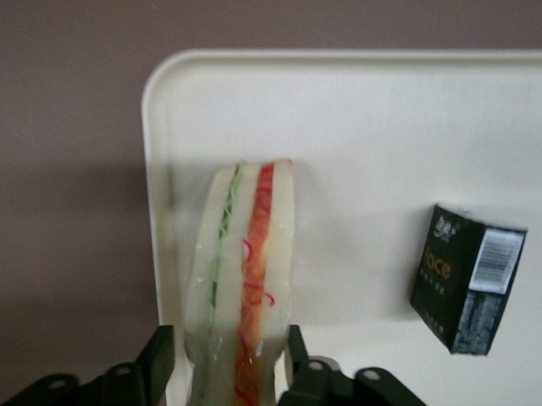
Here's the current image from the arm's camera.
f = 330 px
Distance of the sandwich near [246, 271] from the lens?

About 144 mm.

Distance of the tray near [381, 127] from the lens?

About 208 mm.

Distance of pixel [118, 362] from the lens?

About 239 mm.

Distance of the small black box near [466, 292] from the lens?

About 177 mm.

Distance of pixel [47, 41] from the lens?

About 196 mm.

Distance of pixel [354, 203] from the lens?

About 217 mm.

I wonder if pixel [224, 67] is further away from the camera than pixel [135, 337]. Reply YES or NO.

NO

